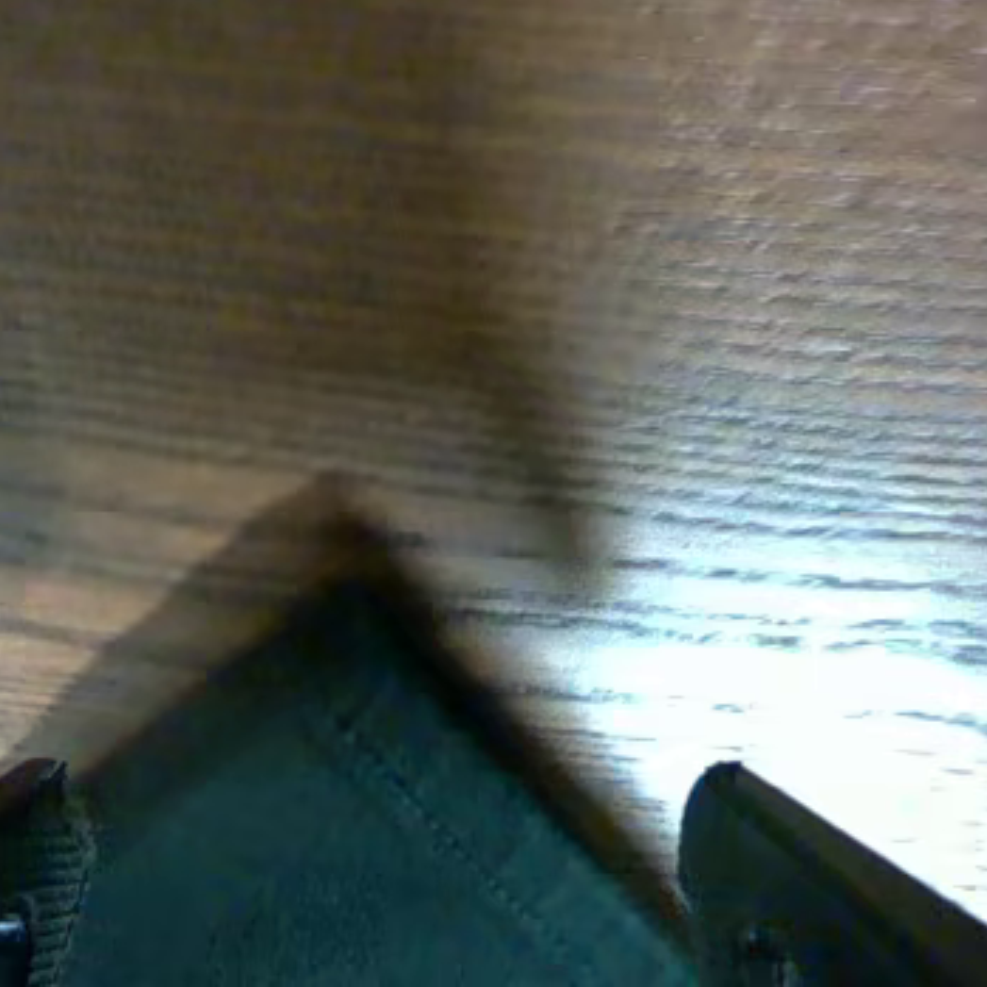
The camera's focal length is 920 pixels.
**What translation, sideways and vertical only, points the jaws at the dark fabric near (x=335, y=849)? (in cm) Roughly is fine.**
I'd say 1cm left and 3cm down.

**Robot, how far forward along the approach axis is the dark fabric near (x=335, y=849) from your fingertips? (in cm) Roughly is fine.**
The dark fabric near (x=335, y=849): 2cm.

